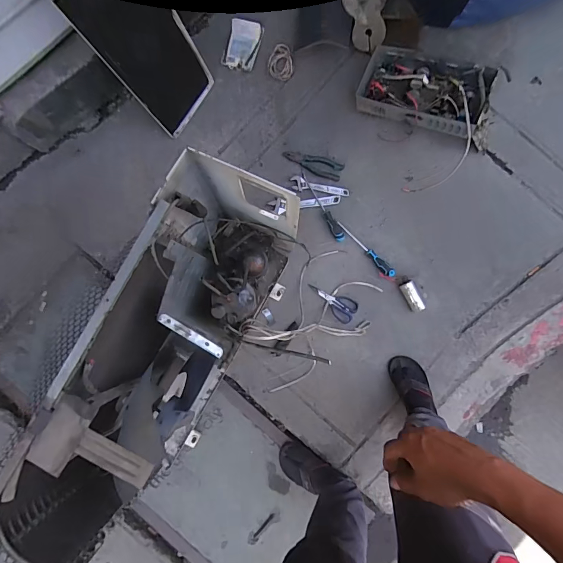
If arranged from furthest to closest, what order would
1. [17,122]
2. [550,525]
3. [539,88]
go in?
[539,88]
[17,122]
[550,525]

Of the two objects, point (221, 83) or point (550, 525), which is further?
point (221, 83)

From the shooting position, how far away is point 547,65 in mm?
1170

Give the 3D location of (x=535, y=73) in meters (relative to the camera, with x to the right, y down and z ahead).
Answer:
(0.816, -0.667, 1.177)

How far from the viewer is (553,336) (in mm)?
1150

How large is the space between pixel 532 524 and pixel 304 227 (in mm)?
961

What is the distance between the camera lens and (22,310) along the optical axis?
119.5 centimetres

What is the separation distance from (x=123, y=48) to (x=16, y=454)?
37.87 inches

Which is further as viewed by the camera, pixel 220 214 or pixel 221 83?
pixel 221 83

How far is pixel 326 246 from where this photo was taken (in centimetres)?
119.5

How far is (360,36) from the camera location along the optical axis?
3.674 ft

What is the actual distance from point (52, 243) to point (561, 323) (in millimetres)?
1636

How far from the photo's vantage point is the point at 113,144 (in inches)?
49.34

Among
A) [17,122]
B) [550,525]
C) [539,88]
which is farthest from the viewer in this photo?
[539,88]

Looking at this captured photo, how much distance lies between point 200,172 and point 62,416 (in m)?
0.54

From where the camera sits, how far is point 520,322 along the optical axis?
116.4 cm

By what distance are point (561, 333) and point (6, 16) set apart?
5.850 ft

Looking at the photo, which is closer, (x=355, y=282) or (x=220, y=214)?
(x=220, y=214)

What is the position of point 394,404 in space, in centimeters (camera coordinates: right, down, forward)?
(36.2, 39.4, 117.4)

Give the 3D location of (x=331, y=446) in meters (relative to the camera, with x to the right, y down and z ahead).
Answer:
(0.161, 0.527, 1.174)

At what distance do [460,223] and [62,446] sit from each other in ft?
3.90

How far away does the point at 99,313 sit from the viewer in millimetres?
668

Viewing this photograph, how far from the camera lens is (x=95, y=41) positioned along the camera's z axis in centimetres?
89.5
